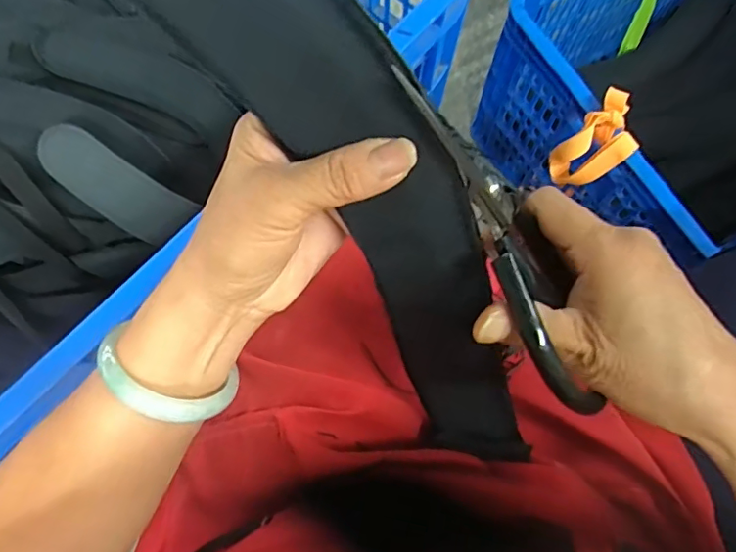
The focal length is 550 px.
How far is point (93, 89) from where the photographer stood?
70.4 centimetres

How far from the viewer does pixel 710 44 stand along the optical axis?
83.8 cm

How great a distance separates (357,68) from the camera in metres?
0.204

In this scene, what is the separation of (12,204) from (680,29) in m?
0.970

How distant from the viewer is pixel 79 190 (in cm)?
65.7

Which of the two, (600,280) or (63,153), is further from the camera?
(63,153)

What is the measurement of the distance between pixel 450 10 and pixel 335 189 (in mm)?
405

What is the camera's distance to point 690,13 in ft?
2.836

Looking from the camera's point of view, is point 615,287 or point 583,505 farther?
point 583,505

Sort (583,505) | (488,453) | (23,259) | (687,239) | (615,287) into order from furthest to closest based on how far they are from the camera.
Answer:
1. (23,259)
2. (687,239)
3. (488,453)
4. (583,505)
5. (615,287)

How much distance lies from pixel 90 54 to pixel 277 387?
21.58 inches

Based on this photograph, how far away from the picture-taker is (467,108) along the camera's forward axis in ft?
3.034

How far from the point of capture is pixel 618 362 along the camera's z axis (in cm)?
23.4

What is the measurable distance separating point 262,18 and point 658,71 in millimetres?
839

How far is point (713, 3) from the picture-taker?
85.7 cm

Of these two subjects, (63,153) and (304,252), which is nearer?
(304,252)

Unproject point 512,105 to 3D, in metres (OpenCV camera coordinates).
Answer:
(0.206, -0.244, 0.786)

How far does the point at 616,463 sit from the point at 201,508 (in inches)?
11.92

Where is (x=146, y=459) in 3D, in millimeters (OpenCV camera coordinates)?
(-113, 93, 280)

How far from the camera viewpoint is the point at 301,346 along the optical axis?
15.43 inches

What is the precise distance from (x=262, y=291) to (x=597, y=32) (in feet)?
2.662

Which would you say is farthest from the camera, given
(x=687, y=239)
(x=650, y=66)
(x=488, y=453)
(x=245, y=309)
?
(x=650, y=66)

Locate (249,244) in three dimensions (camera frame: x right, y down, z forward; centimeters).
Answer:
(-4.9, -1.3, 22.6)
